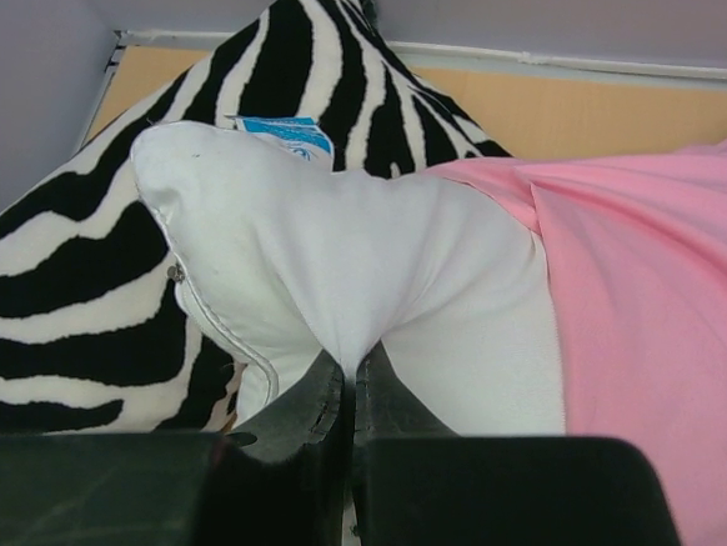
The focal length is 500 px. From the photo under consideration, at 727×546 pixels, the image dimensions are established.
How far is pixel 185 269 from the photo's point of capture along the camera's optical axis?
17.2 centimetres

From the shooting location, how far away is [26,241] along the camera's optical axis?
46.4cm

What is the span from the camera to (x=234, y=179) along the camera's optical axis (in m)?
0.169

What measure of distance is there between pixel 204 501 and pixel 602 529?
0.082 ft

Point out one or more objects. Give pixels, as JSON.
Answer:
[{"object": "blue-and-white label", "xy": [284, 139]}]

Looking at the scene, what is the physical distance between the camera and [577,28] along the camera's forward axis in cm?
55.1

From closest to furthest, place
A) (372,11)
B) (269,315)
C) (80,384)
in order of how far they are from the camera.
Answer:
(269,315), (80,384), (372,11)

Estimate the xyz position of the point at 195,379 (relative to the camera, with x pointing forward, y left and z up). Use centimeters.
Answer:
(45.6, 15.5, -9.8)

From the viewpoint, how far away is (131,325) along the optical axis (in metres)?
0.434

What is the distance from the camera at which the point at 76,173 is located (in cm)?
48.6

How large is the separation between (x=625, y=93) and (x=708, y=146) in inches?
4.61

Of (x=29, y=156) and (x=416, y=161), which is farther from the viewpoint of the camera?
(x=29, y=156)

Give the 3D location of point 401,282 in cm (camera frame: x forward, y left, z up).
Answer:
(16.5, -1.3, -0.3)

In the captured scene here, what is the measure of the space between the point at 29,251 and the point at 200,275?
38.6 cm

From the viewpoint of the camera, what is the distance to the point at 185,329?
1.442ft

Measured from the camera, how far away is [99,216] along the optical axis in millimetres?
451

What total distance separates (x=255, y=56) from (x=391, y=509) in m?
0.506

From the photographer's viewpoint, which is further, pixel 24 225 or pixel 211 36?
pixel 211 36
